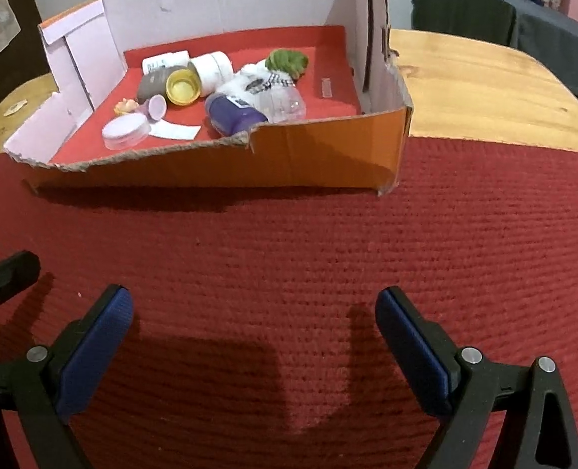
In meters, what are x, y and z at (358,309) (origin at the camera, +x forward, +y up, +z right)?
(0.134, -0.034, 0.031)

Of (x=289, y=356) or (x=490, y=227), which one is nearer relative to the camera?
(x=289, y=356)

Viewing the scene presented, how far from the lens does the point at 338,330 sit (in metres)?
0.129

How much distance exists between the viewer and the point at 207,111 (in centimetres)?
20.0

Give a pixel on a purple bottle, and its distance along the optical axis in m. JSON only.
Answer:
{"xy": [237, 118], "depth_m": 0.171}

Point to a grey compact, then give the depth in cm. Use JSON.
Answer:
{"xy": [154, 81], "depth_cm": 23.5}

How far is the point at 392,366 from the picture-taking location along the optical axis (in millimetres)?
117

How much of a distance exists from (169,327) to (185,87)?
200mm

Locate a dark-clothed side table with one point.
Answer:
(556, 28)

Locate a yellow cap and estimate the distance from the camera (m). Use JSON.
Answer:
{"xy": [183, 84], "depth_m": 0.232}

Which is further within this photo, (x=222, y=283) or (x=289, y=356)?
(x=222, y=283)

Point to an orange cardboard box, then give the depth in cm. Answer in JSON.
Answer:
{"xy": [330, 143], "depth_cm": 13.4}

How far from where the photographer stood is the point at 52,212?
6.99 inches

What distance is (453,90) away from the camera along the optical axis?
0.808 feet

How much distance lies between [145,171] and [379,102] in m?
0.156

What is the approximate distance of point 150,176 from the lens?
15.8 cm

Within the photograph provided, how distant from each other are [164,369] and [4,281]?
87 millimetres

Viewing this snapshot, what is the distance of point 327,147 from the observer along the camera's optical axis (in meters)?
0.136

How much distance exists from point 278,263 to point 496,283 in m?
0.115

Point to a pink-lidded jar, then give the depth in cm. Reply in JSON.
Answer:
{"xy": [125, 132], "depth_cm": 19.7}

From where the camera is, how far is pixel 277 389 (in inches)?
4.54

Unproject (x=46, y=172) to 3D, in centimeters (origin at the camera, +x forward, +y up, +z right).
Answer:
(15.5, 3.8, -15.8)

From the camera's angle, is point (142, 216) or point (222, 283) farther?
point (142, 216)
